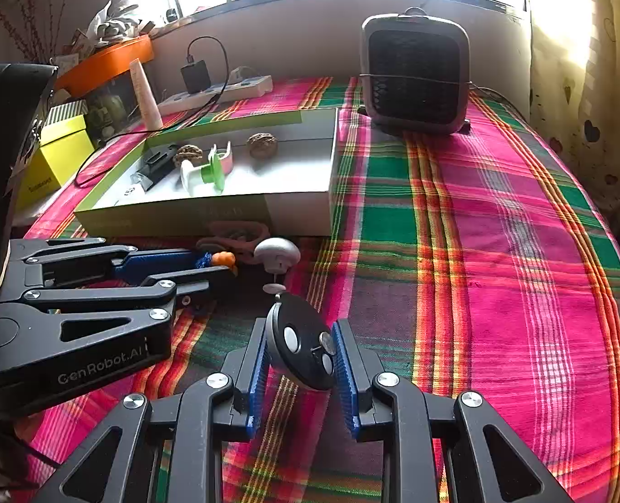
- camera-nearest of the black oval key fob at (301, 347) and the point at (365, 261): The black oval key fob at (301, 347)
- the point at (132, 195) z distance from camera: 22 cm
- nearer of the point at (446, 72) and the point at (214, 255): The point at (214, 255)
- camera-to-point at (514, 315) distance: 12 cm
- distance camera to the point at (109, 200): 24 cm
